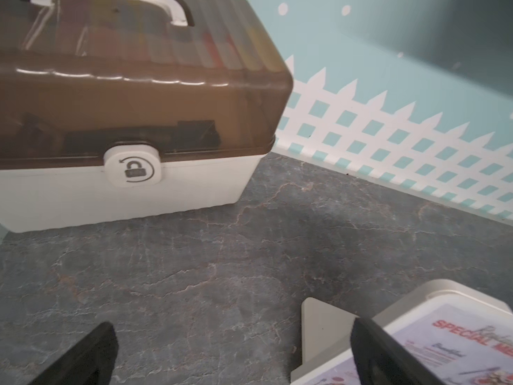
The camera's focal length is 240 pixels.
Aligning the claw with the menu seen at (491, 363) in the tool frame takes 21 centimetres to the right and 11 centimetres down.
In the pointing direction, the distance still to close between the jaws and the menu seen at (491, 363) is 5 centimetres.
